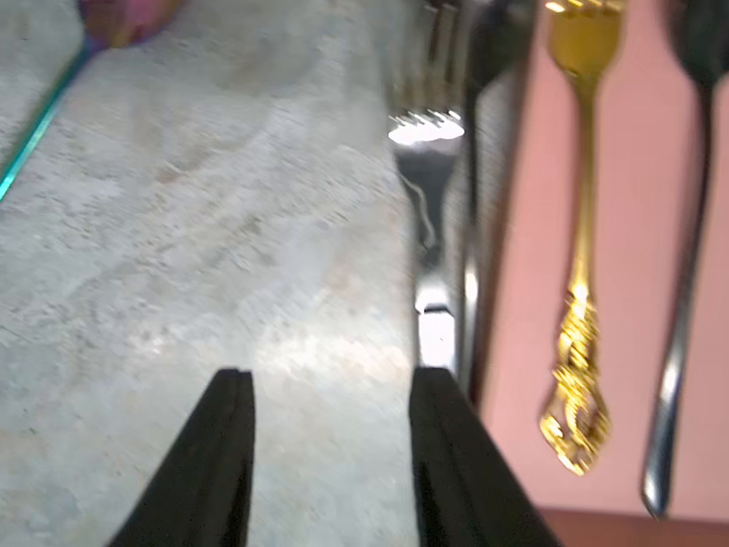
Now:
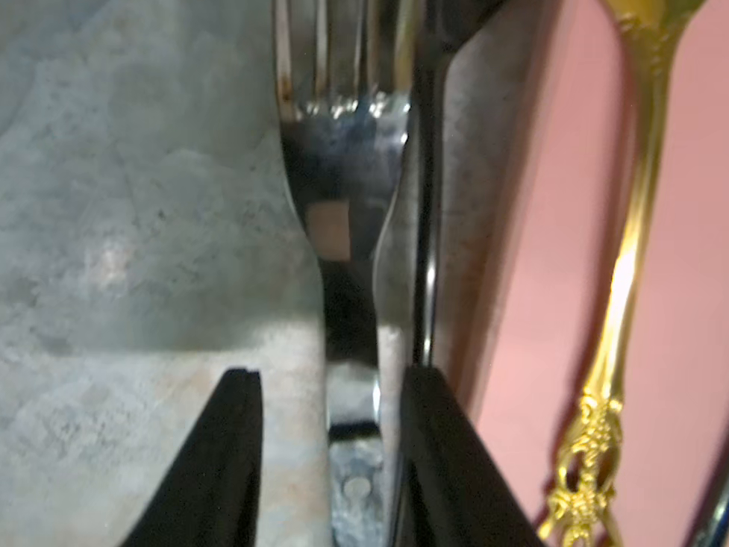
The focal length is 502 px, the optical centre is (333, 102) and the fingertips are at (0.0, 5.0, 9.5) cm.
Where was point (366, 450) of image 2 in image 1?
[441, 320]
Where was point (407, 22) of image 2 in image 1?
[460, 78]
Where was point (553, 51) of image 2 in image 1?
[532, 96]
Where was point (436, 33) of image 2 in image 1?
[475, 83]
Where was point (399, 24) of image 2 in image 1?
[456, 79]
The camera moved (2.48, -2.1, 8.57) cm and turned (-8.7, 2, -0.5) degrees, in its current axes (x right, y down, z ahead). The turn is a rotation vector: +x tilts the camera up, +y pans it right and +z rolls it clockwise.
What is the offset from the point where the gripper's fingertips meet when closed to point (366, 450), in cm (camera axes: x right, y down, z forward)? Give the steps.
Same point in image 1: (441, 320)
Lens distortion: small
Corrected for the turn = (441, 320) rotated by (8.7, -2, 0.5) degrees = (416, 234)
Parallax in y = 234 - 450 = -216 px
Pixels from centre = 234 - 102 = 132 px
Depth = (focal length * move down - pixels from centre * move ahead) / parallax = (502 * (-2.1) - 132 * 8.57) / (-216) = (-1054.2 - 1131.24) / (-216) = -2185.44 / (-216) = 10.1 cm
Right of the camera ~ 0.7 cm
Down from the camera ~ 6.6 cm
From the fingertips = (right, down, depth) - fingertips = (0.7, 6.6, 10.1) - (0.0, 5.0, 9.5) = (0.7, 1.6, 0.6) cm
Between the fingers? maybe
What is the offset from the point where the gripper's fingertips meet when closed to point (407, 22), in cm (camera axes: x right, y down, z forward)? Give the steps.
Same point in image 1: (460, 78)
Lens distortion: small
Corrected for the turn = (460, 78) rotated by (8.7, -2, 0.5) degrees = (444, 2)
Parallax in x = 444 - 407 = 37 px
Pixels from centre = 444 - 333 = 111 px
Depth = (focal length * move right - pixels from centre * move ahead) / parallax = (502 * 2.48 - 111 * 8.57) / 37 = (1244.96 - 951.27) / 37 = 293.69 / 37 = 7.9 cm
Right of the camera = (x - centre x) * depth / focal length = (407 - 333) * 7.9 / 502 = 1.2 cm
Down from the camera = (y - centre y) * depth / focal length = (22 - 102) * 7.9 / 502 = -1.3 cm
From the fingertips = (right, down, depth) - fingertips = (1.2, -1.3, 7.9) - (0.0, 5.0, 9.5) = (1.2, -6.3, -1.6) cm
Between the fingers? no
